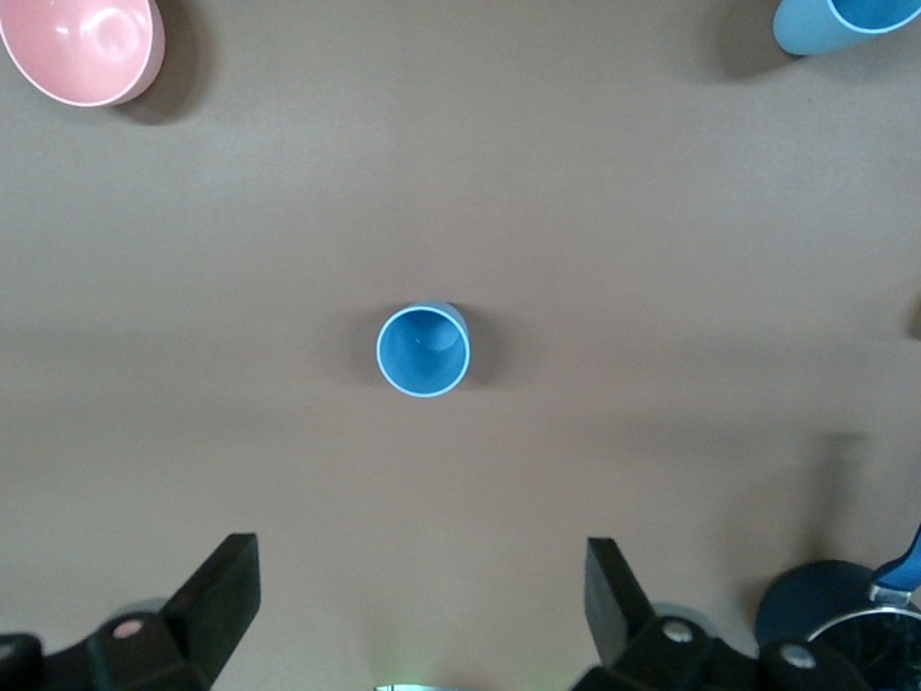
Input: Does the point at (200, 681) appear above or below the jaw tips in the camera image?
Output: below
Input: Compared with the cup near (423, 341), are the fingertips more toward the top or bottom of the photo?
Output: bottom
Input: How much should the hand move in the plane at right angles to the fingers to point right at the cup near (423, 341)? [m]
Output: 0.027 to the left, 0.018 up
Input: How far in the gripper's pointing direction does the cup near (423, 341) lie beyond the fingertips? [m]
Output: 0.414
